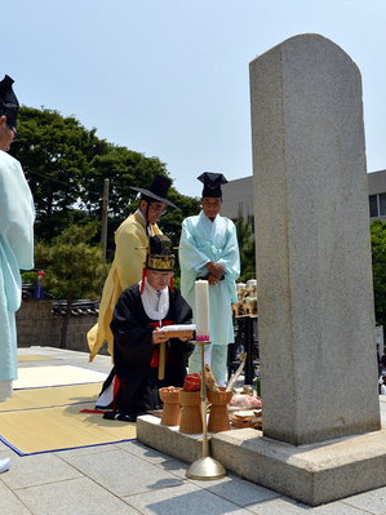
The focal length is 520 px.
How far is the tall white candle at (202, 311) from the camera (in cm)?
313.3
